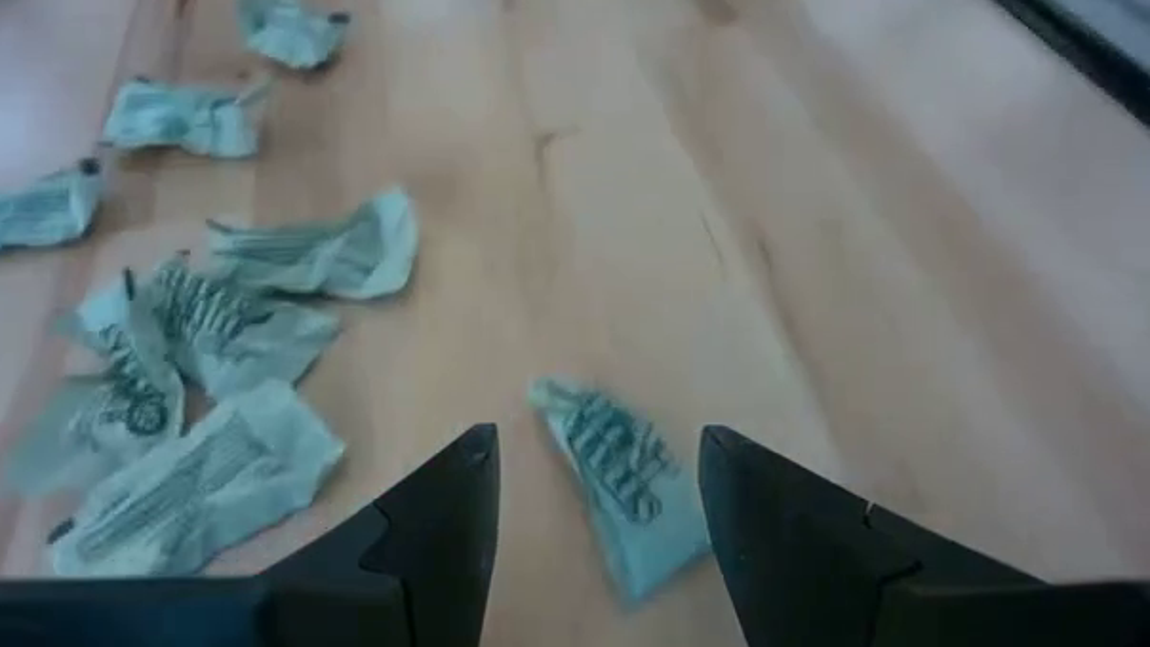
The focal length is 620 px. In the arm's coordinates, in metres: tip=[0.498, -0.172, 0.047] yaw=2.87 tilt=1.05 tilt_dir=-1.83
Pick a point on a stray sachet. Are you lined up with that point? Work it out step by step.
Stray sachet: at (644, 503)
Where the gripper would land if it went straight down: (599, 492)
Offset right in the image: about 0.008 m
Offset up in the image: about -0.002 m
Image right, in the arm's axes = (cos(yaw), sin(yaw)) = (cos(2.87), sin(2.87)) = (-0.963, 0.268)
Image up, in the arm's axes = (-sin(yaw), cos(yaw)) = (-0.268, -0.963)
Move = offset right * image right + offset up * image up = 0.008 * (-0.963, 0.268) + (-0.002) * (-0.268, -0.963) = (-0.007, 0.004) m
Target = tip + move = (0.498, -0.172) + (-0.007, 0.004) = (0.491, -0.168) m
Length of the move = sqrt((-0.007)^2 + 0.004^2) = 0.008 m
Lined up (within 0.02 m)? 0.008 < 0.02, so yes
